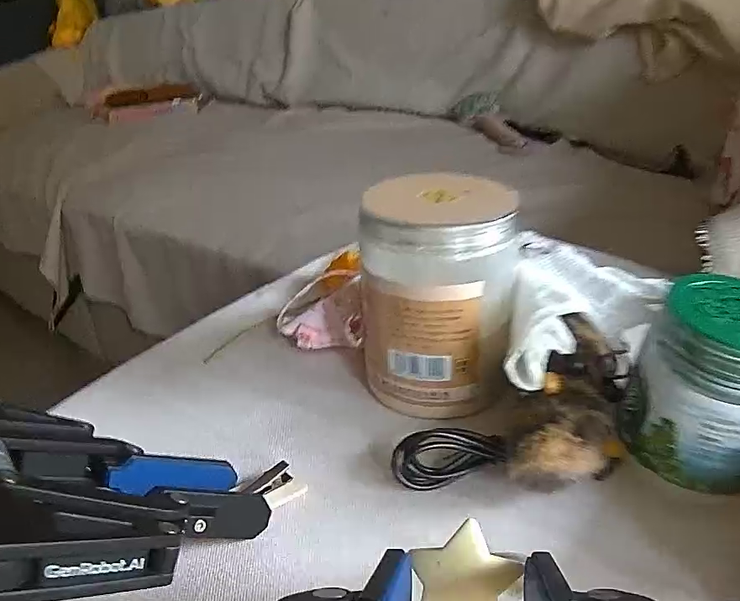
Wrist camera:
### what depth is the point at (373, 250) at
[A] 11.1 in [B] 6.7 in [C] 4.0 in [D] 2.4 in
[A]

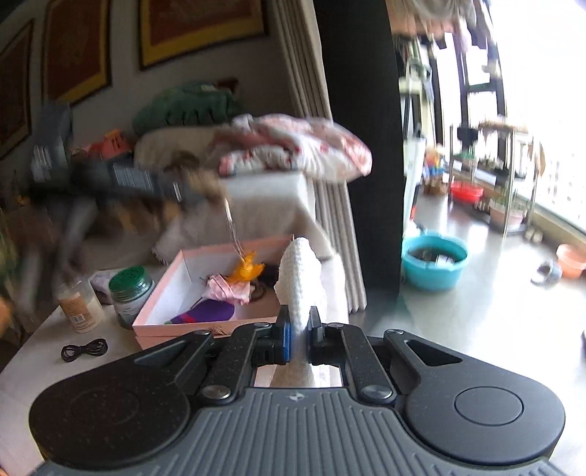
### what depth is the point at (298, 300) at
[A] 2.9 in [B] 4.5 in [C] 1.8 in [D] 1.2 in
[B]

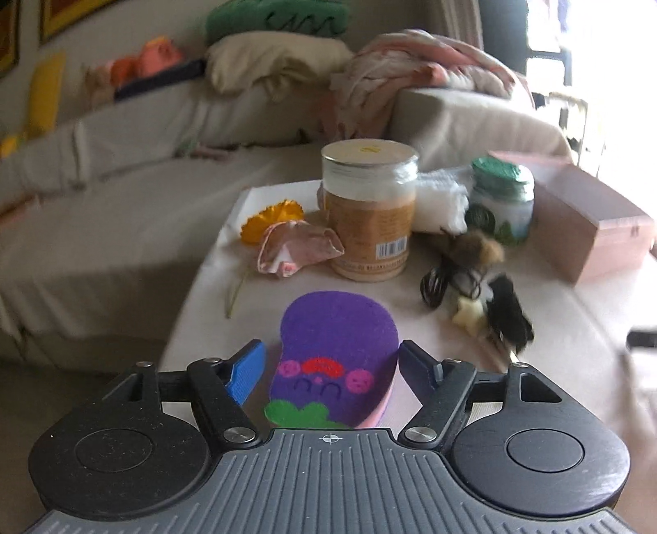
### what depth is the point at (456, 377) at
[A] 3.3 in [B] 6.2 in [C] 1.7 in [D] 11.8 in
[A]

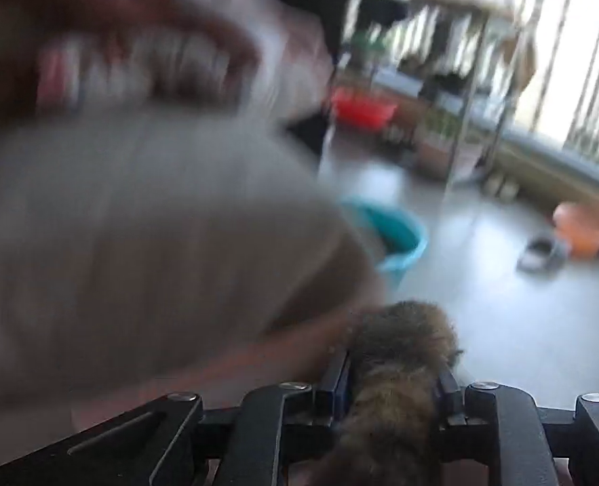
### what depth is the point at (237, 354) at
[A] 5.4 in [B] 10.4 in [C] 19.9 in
[B]

